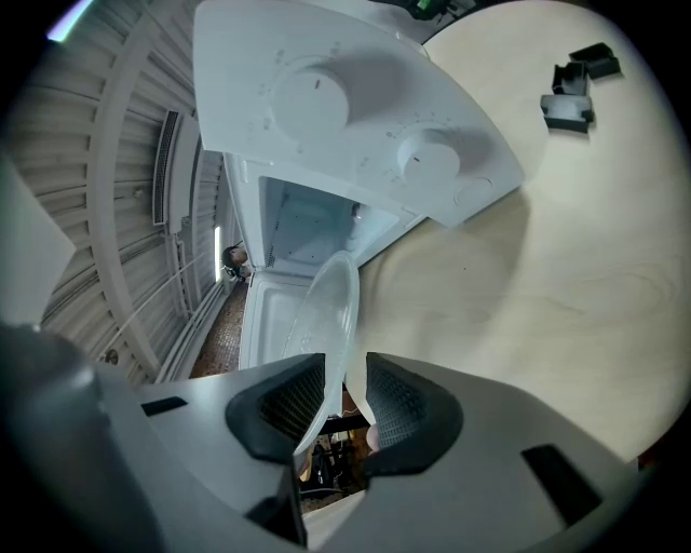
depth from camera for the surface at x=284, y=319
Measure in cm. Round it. about 38 centimeters
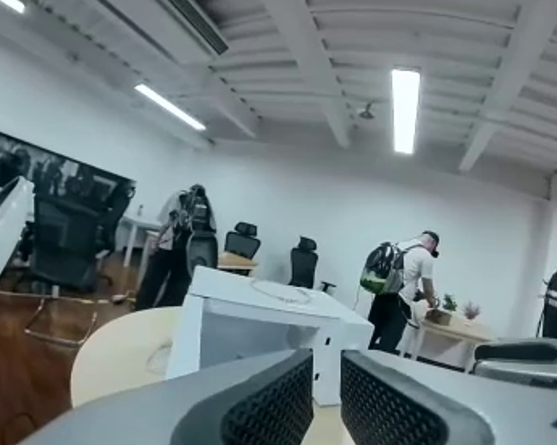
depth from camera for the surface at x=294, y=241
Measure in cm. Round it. about 352 centimeters
